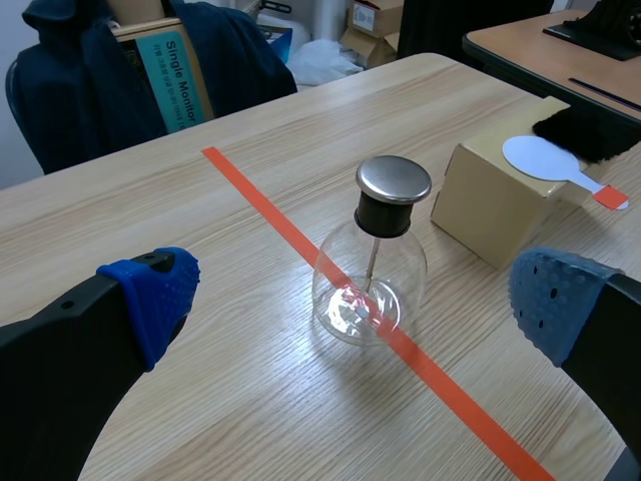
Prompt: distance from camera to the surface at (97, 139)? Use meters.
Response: around 0.536 meters

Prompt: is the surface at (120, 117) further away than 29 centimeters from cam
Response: yes

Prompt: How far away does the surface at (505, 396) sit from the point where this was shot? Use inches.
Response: around 12.5 inches

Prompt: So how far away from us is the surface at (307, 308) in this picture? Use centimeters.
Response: around 36.5 centimeters

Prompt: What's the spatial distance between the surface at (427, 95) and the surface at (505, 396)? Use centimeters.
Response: around 49.7 centimeters

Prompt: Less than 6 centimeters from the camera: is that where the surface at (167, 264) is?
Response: no

